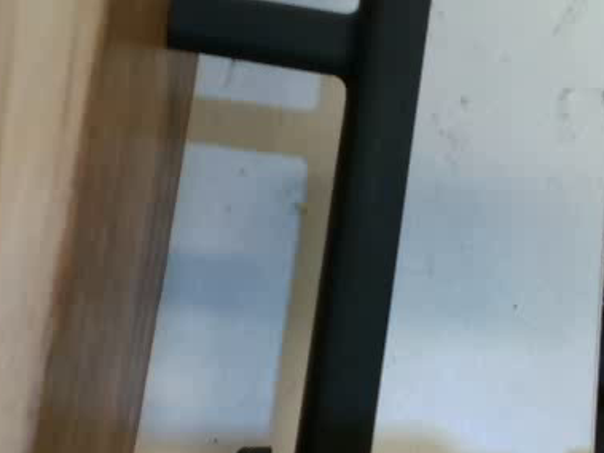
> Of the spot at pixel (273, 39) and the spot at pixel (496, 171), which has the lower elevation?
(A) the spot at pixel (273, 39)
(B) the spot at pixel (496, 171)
B
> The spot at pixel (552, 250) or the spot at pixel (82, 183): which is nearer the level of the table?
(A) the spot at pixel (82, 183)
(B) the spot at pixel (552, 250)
B
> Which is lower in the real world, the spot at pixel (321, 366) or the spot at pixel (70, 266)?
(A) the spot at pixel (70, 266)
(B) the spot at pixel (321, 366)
B
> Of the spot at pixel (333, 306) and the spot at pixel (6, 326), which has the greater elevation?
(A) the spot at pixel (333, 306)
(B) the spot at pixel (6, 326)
B
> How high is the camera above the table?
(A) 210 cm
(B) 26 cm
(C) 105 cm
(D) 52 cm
B
